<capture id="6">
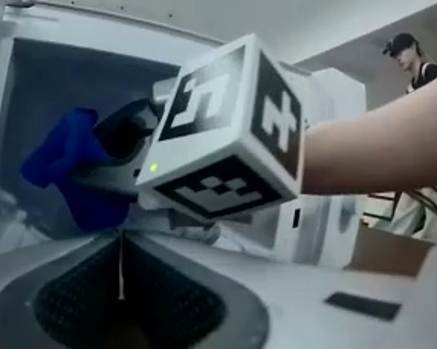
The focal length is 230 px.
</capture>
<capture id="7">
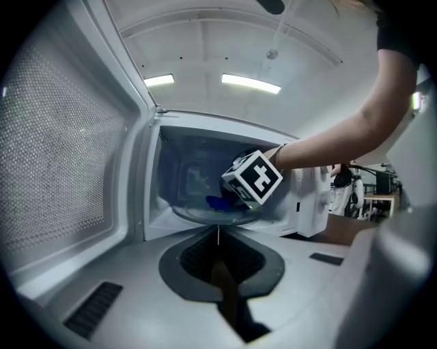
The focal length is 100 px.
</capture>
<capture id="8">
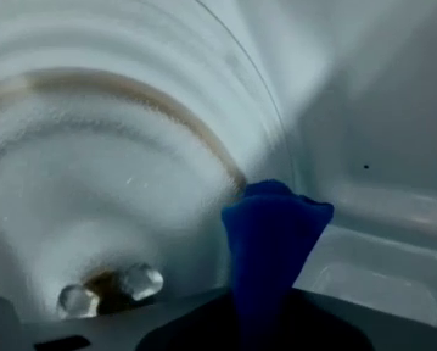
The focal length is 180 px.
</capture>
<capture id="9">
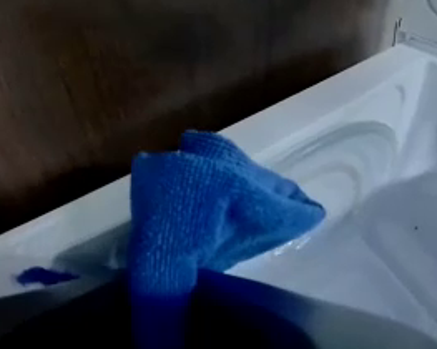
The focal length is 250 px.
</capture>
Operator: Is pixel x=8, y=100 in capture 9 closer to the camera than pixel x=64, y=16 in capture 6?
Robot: Yes.
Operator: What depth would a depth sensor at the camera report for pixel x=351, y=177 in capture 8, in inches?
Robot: 5
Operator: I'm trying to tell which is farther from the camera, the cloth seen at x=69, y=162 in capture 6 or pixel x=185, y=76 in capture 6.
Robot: cloth seen at x=69, y=162 in capture 6
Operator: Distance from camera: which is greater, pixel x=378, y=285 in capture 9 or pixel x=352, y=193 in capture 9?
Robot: pixel x=378, y=285 in capture 9
